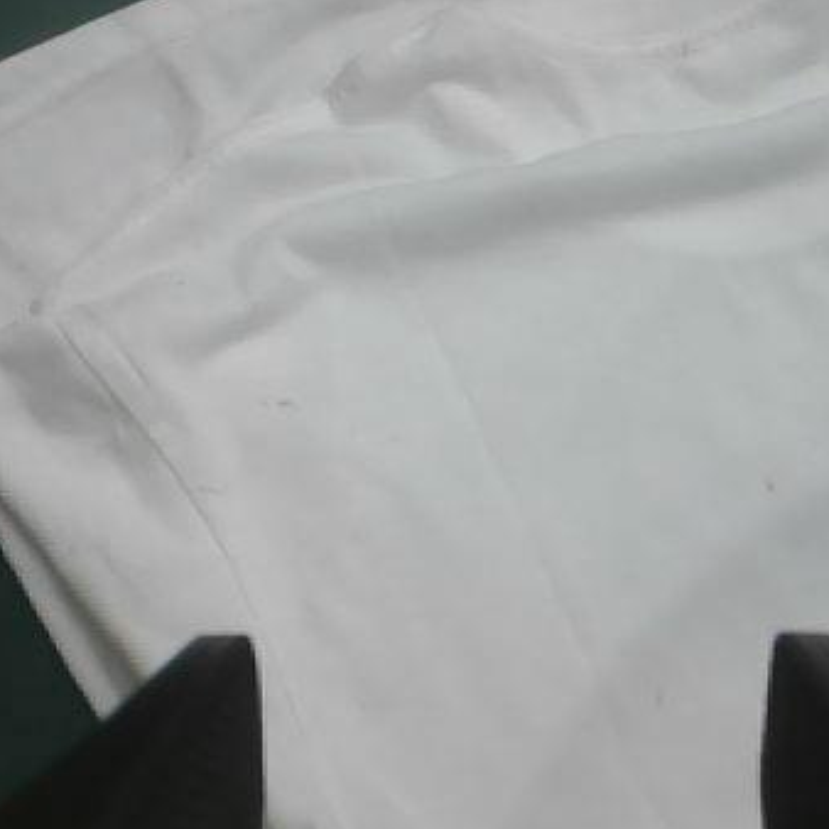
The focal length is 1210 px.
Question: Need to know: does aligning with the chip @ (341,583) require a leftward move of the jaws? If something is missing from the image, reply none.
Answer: none

Question: left or right of the jaws: the T-shirt @ (621,410)
If something is missing from the image, reply none.
Answer: Right

